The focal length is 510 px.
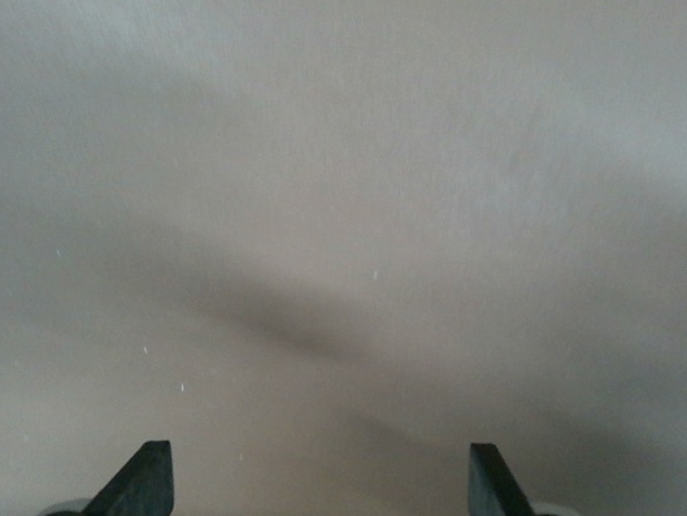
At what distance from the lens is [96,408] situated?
0.805 ft

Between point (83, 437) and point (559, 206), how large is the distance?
0.256 m

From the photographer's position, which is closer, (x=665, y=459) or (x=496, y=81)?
(x=496, y=81)

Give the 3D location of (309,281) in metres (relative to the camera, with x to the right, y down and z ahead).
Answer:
(-0.016, 0.011, 0.235)

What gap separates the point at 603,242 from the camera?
235 mm

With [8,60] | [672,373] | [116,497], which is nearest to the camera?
[116,497]

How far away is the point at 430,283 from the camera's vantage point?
9.32 inches

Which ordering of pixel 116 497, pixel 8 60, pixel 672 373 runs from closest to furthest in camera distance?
pixel 116 497
pixel 8 60
pixel 672 373

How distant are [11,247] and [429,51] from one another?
0.672 ft

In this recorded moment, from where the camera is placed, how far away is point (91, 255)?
0.230 meters

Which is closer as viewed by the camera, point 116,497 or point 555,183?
point 116,497

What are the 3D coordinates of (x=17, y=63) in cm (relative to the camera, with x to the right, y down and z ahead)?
(-13.6, -8.1, 21.4)

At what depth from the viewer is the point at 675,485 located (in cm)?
26.4

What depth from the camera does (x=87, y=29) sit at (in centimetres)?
21.2

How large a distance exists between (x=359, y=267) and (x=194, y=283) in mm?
77

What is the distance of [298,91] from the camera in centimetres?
21.9

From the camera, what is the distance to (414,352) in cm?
24.4

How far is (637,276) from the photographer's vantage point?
0.783 feet

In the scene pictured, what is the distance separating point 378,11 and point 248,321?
0.148m

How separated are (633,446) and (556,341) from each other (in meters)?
0.078

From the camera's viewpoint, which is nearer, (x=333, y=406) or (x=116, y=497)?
(x=116, y=497)

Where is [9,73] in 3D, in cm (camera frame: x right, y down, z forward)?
(-13.9, -7.7, 21.5)

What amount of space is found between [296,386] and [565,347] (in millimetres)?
134
